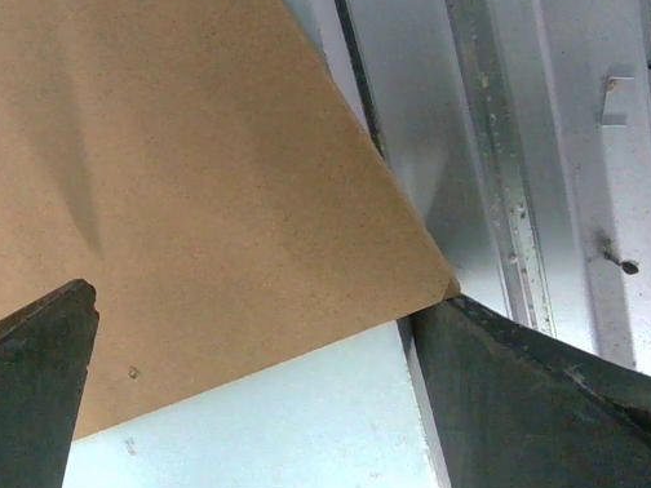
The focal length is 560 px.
[request] the depth at the spot at pixel (251, 110)?
[reply] About 12.9 centimeters
[request] Give me the depth of the spot at pixel (433, 435).
[reply] About 15.3 centimeters
[request] Can you see whether the spot at pixel (336, 324) or the spot at pixel (620, 456) is farther from the camera?
[reply] The spot at pixel (336, 324)
